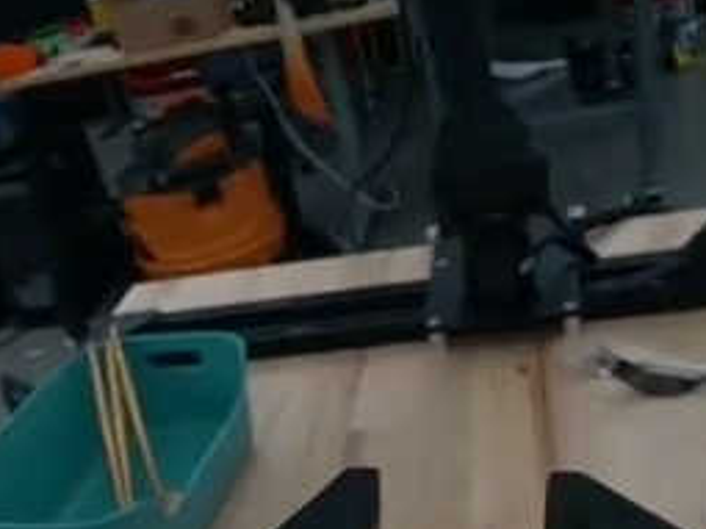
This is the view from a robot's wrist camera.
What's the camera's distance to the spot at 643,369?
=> 0.62 m
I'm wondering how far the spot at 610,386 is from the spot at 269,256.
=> 2.28 m
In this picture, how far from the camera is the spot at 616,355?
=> 0.65 m
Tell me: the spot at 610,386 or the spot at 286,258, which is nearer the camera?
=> The spot at 610,386
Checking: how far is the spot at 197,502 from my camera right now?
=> 0.55 m
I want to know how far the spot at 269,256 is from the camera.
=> 2.85 m
